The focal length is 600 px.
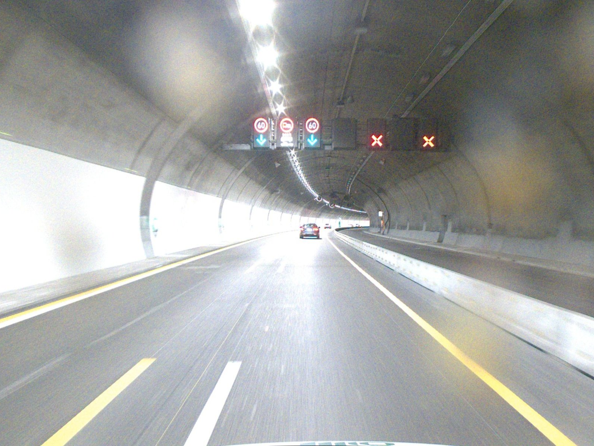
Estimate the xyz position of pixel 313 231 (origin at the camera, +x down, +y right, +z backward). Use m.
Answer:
(0.76, 1.53, -55.24)

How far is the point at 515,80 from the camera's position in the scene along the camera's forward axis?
2145 centimetres

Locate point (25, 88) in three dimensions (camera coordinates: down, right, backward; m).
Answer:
(-2.57, -5.44, -12.16)

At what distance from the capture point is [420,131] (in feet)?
103

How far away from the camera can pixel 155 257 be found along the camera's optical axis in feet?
79.3

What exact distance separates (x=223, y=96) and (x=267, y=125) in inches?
271

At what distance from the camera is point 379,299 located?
11922 millimetres

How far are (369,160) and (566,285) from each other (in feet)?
146

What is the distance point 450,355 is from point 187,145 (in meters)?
21.1

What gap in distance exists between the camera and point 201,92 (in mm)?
22196

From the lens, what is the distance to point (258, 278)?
16.2 meters

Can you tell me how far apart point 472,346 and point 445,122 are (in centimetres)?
2563

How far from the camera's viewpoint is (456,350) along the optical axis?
7127 millimetres

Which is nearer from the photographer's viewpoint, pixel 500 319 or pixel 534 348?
pixel 534 348

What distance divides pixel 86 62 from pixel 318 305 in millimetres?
7567

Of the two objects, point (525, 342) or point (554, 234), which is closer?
point (525, 342)

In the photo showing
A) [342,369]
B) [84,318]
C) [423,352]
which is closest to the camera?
[342,369]

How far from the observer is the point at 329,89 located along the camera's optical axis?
103 ft

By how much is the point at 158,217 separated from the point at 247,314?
1717 cm

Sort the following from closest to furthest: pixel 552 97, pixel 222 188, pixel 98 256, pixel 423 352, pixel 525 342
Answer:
pixel 423 352
pixel 525 342
pixel 98 256
pixel 552 97
pixel 222 188

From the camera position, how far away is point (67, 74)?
1330 centimetres

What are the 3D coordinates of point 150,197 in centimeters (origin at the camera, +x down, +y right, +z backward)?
(-100, -596, -2465)

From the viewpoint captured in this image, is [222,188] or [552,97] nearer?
[552,97]
